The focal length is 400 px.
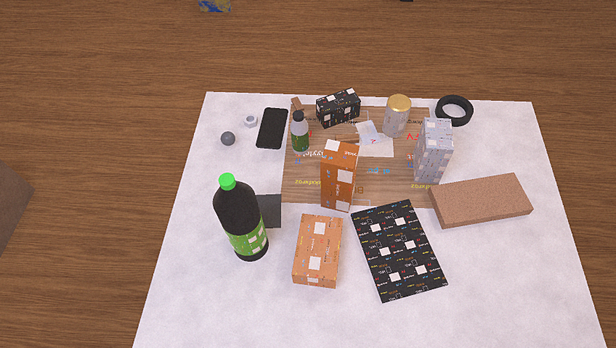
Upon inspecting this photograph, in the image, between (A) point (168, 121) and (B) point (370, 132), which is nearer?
(B) point (370, 132)

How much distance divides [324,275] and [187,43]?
2.181 metres

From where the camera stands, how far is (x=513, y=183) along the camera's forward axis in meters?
1.049

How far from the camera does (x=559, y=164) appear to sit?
6.578 ft

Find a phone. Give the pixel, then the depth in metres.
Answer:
(272, 128), 1.205 metres

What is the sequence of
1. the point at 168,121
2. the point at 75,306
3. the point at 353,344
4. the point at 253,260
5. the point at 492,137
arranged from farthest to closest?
the point at 168,121 > the point at 75,306 > the point at 492,137 > the point at 253,260 > the point at 353,344

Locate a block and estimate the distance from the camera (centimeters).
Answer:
(347, 138), 116.5 centimeters

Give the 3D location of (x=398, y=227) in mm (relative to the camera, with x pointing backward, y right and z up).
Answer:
(-1013, 228, -135)

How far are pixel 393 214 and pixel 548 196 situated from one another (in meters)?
0.419

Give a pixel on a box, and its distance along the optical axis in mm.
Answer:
[317, 251], 929 mm

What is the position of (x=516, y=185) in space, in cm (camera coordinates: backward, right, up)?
(-104.5, 54.1, -2.9)

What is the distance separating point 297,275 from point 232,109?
0.601 meters

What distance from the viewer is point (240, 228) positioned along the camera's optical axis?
0.832m

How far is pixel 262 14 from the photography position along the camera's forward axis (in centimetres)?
274.3

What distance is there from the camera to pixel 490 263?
0.966 m

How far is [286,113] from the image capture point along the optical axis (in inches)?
48.67

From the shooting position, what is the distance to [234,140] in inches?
45.89

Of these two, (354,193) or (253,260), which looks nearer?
(253,260)

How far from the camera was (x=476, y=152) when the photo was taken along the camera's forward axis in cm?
114.4

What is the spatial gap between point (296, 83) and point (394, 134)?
1.320m
